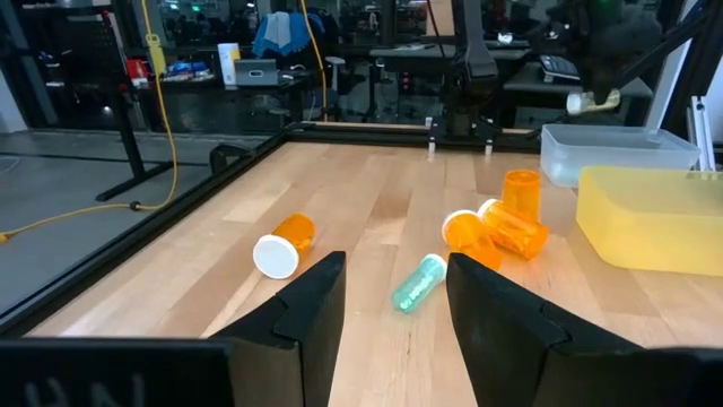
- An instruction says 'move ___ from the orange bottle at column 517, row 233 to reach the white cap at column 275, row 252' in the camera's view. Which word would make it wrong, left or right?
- right
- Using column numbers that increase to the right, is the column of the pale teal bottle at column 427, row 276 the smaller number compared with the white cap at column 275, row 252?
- no
